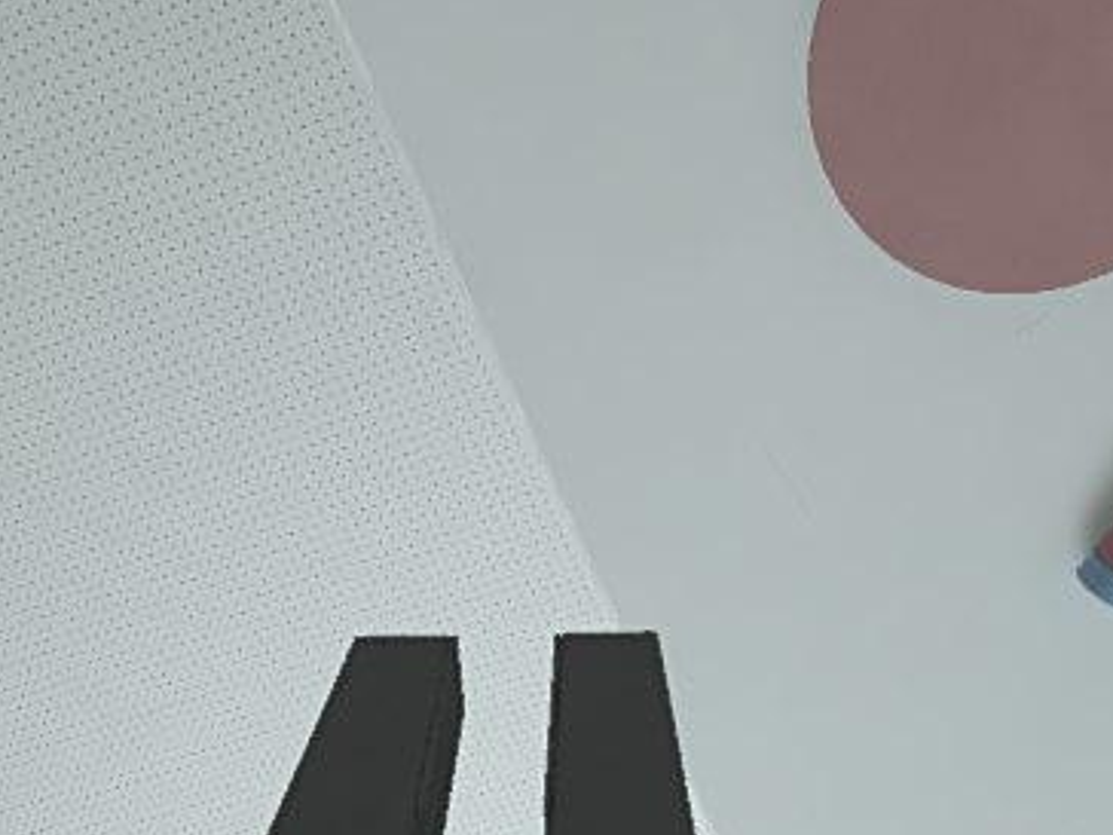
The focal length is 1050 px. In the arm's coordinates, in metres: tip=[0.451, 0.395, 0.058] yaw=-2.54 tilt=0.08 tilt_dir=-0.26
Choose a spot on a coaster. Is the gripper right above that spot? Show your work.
Coaster: at (1044, 56)
Where the gripper would land: (599, 262)
Error right in the picture ≈ 0.090 m
Error up in the picture ≈ 0.044 m
Picture right, in the arm's axes = (cos(yaw), sin(yaw)) = (cos(-2.54), sin(-2.54)) = (-0.824, -0.566)
Picture up, in the arm's axes = (-sin(yaw), cos(yaw)) = (0.566, -0.824)
Move = error right × picture right + error up × picture up = 0.090 × (-0.824, -0.566) + 0.044 × (0.566, -0.824) = (-0.049, -0.087) m
Goal = tip + move = (0.451, 0.395) + (-0.049, -0.087) = (0.402, 0.308) m
Length of the move = √((-0.049)² + (-0.087)²) = 0.100 m
Lined up (within 0.02 m)? 0.100 ≥ 0.02, so no
